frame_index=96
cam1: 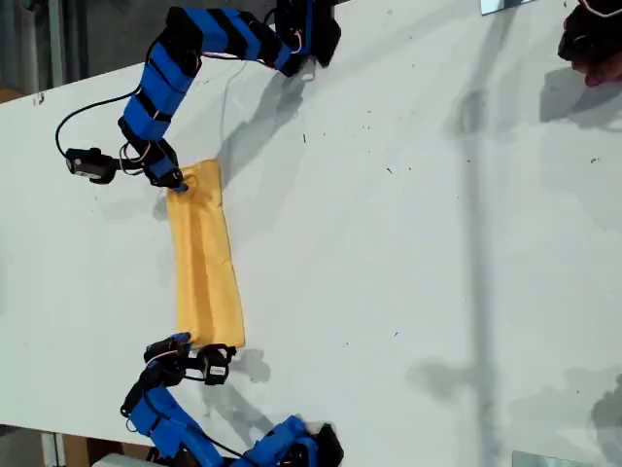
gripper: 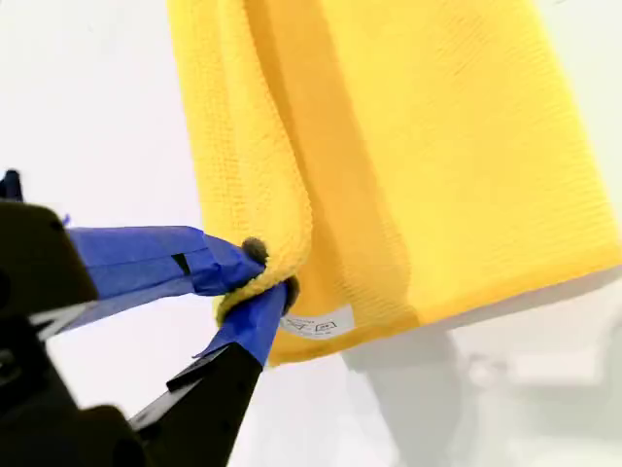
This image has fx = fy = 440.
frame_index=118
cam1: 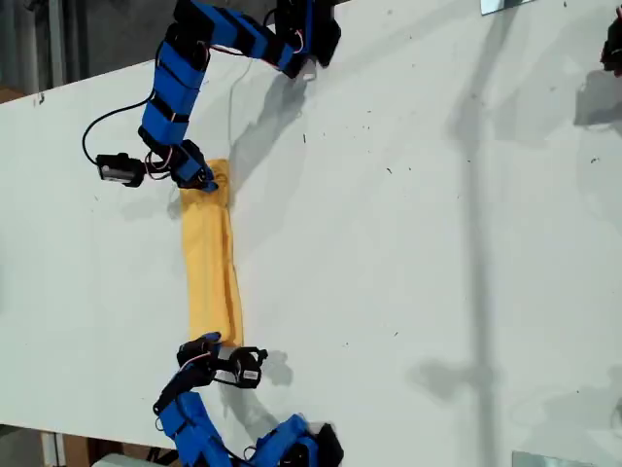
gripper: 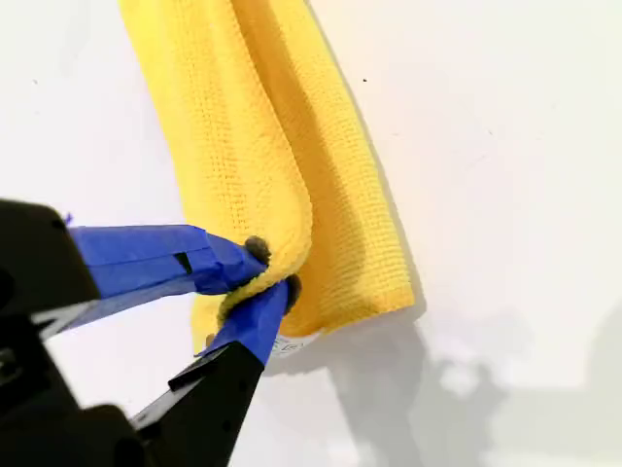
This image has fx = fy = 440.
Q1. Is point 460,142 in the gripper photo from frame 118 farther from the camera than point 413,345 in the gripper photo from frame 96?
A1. no

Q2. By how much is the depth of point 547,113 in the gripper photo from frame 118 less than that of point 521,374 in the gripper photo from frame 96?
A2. 21 millimeters

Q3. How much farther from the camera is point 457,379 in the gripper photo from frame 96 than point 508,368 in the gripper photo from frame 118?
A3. 23 millimeters

